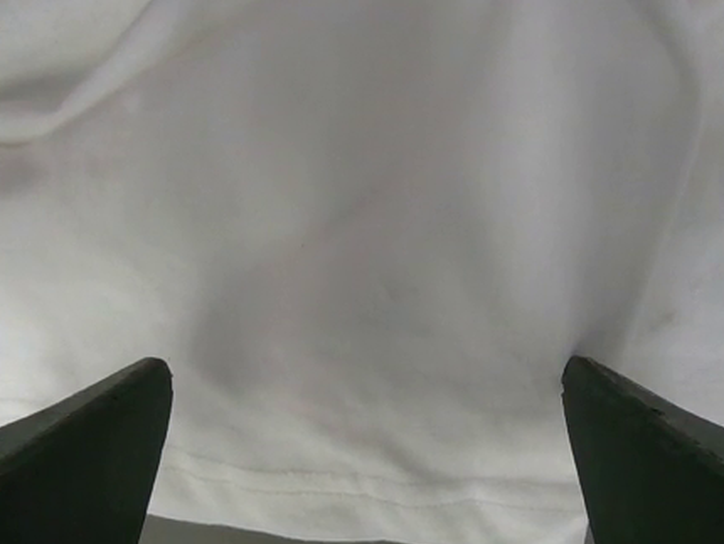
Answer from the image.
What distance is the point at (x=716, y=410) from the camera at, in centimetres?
I'd say 14.7 cm.
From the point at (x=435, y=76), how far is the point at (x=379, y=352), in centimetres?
Estimated: 6.0 cm.
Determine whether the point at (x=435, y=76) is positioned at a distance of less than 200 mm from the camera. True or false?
true
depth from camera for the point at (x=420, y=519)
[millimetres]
158 mm.
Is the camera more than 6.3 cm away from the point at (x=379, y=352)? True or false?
true
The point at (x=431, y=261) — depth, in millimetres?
Somewhere near 138 mm.
